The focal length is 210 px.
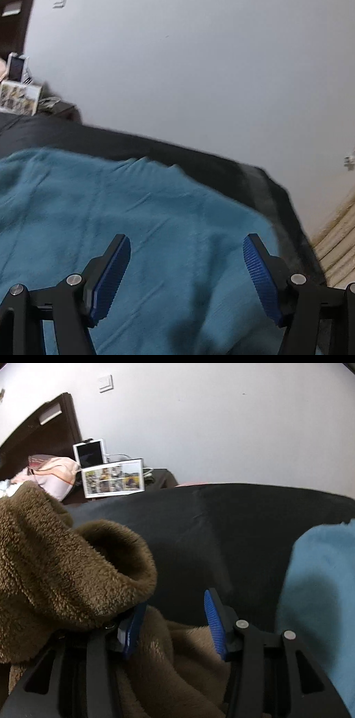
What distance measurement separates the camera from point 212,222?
284 mm

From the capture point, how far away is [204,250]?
0.246m

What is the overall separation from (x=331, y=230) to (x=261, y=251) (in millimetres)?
1056

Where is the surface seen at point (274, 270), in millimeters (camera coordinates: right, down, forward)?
(42, 41, 79)

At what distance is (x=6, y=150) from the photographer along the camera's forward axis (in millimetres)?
293

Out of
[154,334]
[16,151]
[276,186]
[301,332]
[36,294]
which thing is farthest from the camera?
[276,186]

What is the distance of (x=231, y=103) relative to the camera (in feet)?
2.578

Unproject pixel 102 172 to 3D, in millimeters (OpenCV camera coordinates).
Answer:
(-113, -8, 303)

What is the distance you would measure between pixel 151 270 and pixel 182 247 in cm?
5.1

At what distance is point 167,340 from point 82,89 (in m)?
1.043

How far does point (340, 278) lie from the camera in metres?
0.683

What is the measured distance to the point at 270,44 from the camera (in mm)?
621

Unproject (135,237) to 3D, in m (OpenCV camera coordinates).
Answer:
(-0.049, 0.069, 0.239)

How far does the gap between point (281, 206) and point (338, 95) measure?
0.631 m

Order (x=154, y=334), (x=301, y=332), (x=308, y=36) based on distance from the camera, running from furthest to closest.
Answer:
(x=308, y=36) > (x=154, y=334) > (x=301, y=332)

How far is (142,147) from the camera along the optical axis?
0.422 metres

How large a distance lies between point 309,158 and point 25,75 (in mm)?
1348

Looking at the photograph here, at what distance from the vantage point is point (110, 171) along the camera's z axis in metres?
0.307

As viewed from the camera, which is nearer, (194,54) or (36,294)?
(36,294)

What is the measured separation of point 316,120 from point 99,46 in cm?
98.6

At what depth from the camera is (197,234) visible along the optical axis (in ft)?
0.866

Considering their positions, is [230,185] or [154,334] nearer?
[154,334]

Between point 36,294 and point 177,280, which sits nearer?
point 36,294
